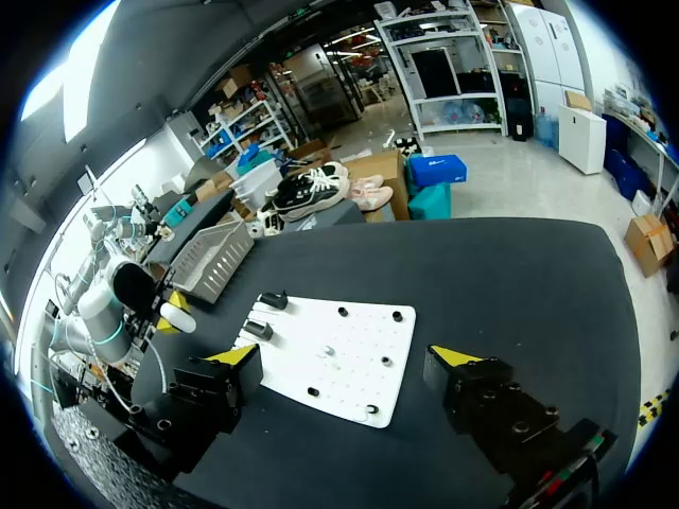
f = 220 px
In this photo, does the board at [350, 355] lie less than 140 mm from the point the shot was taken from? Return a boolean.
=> False
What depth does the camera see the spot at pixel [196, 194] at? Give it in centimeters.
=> 209.1 cm, roughly.
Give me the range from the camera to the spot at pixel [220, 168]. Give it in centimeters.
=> Close to 360.4 cm.
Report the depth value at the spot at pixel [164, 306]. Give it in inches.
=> Somewhere near 8.7 in.
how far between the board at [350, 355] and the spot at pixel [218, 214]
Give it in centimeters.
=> Best guess: 144.6 cm.
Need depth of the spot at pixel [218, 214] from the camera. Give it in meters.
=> It's roughly 1.328 m from the lens.
